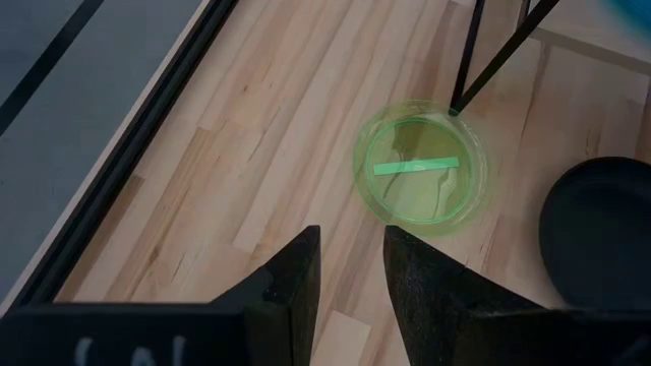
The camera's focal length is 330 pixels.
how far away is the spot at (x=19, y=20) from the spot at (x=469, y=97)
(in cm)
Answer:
approximately 181.2 centimetres
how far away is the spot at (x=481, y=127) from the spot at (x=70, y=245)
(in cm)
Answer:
approximately 45.8 centimetres
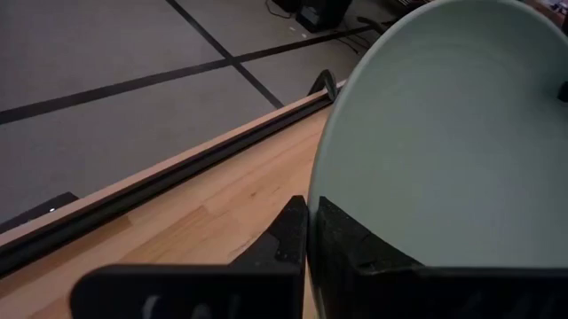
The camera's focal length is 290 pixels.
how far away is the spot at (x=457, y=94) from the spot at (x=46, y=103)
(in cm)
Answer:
approximately 166.5 centimetres
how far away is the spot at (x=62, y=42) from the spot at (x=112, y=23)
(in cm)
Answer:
approximately 34.6 centimetres
